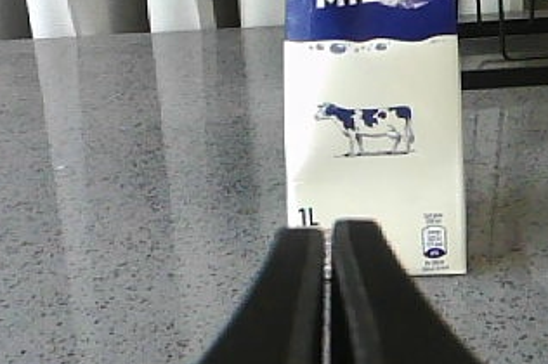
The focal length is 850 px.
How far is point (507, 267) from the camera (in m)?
0.365
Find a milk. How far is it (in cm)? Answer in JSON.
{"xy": [370, 32], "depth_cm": 32.2}
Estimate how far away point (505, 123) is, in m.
0.521
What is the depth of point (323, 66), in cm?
32.4
